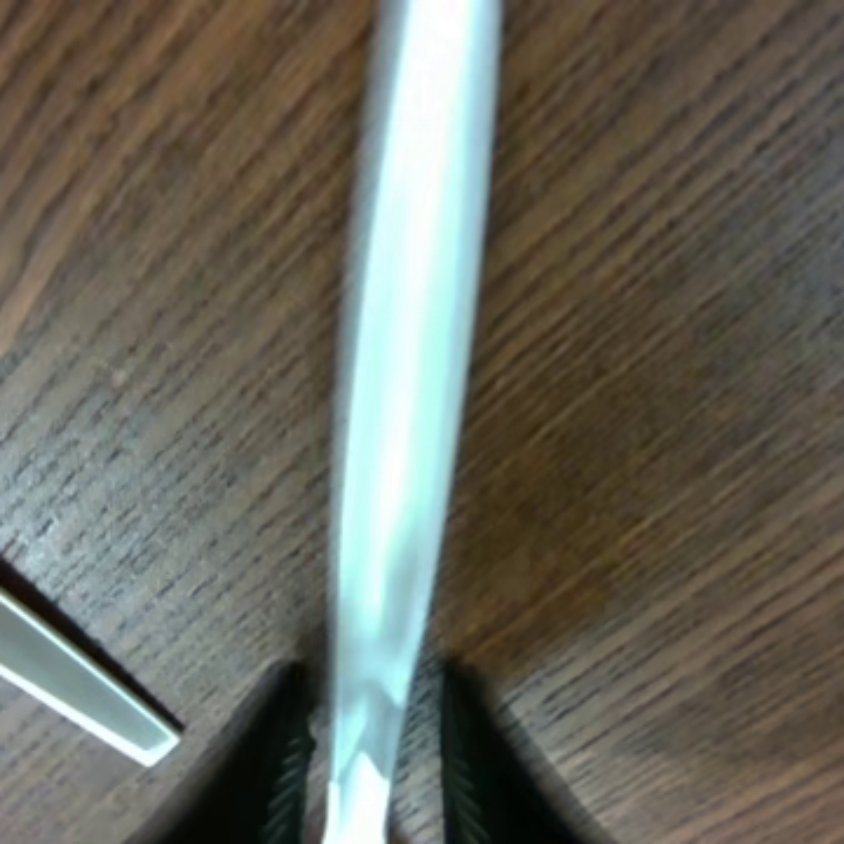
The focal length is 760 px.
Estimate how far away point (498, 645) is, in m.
0.093
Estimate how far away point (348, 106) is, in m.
0.075
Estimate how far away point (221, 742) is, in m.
0.102
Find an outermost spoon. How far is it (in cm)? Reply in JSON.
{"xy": [430, 132], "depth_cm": 7.3}
